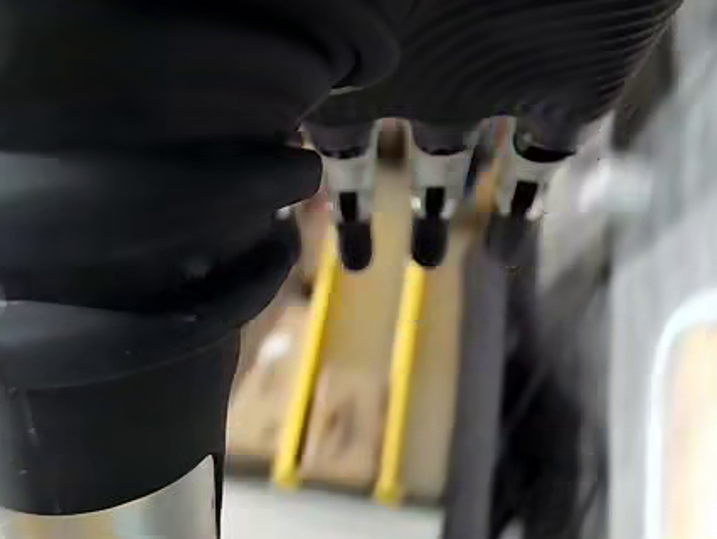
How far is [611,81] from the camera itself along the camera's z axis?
0.086 m

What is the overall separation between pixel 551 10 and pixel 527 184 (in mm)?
76

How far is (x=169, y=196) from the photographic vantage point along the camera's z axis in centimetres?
5.6

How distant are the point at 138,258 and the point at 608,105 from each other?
8.4 centimetres

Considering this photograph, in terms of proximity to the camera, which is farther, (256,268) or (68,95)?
(256,268)

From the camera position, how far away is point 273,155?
0.066m

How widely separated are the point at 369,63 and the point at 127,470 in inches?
2.66

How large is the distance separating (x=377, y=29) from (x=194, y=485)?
77 mm

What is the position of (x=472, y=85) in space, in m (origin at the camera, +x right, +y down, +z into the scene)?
(0.018, -0.029, 0.083)

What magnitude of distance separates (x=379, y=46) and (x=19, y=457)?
7.2 cm

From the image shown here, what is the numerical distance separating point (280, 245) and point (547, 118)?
5.6cm

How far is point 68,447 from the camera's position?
7.0cm

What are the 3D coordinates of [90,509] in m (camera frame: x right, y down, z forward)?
(-0.041, 0.037, 0.076)

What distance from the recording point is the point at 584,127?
0.100m

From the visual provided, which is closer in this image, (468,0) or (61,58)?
(61,58)

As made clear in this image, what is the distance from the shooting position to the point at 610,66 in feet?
0.267

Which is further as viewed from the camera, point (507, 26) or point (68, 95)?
point (507, 26)

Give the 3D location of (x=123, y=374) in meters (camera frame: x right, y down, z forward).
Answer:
(-0.030, 0.013, 0.064)

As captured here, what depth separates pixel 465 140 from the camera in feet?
0.436

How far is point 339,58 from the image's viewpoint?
0.062 meters

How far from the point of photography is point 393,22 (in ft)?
0.212
